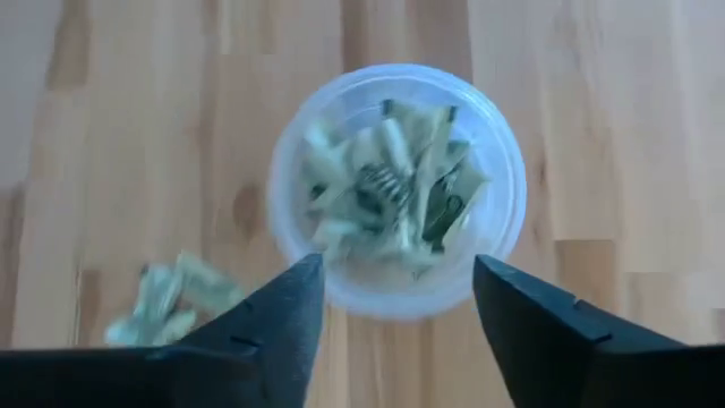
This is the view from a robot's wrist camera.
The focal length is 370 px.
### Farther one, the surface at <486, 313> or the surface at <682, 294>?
the surface at <682, 294>

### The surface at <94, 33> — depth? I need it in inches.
10.4 inches

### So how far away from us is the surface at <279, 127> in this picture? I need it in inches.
9.7 inches

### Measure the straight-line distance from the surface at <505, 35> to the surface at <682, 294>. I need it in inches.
7.7 inches

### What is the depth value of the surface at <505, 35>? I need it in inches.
9.7 inches

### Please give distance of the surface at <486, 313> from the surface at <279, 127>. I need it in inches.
7.6 inches

